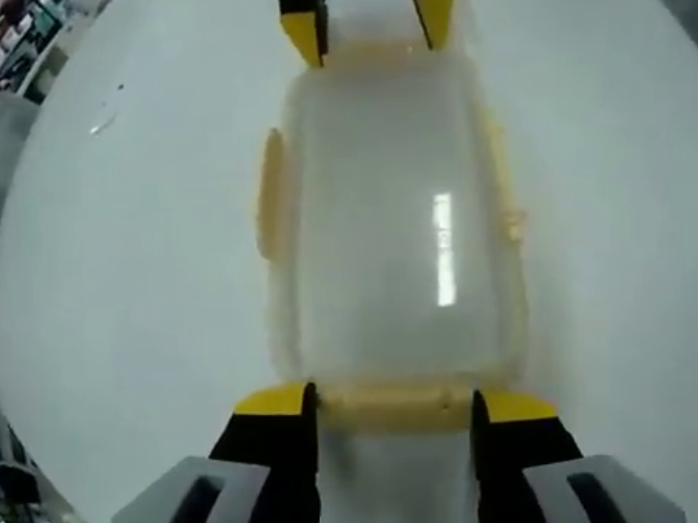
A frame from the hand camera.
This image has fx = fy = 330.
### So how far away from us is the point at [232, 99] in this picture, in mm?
207 mm.

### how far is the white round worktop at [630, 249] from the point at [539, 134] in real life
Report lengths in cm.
7.6 cm.

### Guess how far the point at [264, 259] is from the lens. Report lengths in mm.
168 mm.

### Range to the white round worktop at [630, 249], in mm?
115 mm.

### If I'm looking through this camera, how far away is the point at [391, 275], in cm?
14.7 cm.

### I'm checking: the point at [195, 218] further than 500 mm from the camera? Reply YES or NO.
NO.

